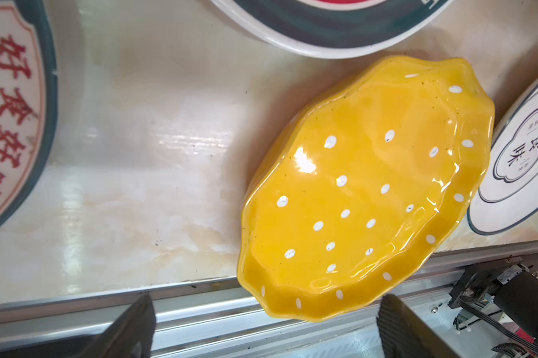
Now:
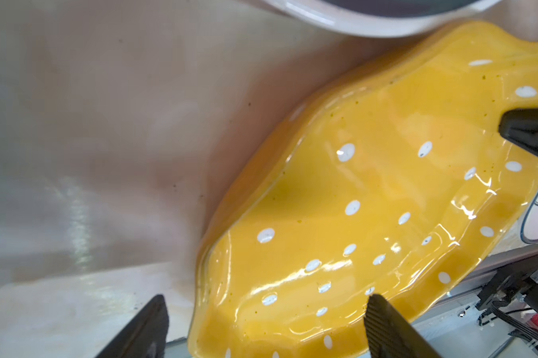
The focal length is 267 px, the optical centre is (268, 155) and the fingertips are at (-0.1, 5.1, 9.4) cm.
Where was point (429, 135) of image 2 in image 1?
[391, 125]
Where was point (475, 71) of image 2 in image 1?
[413, 80]
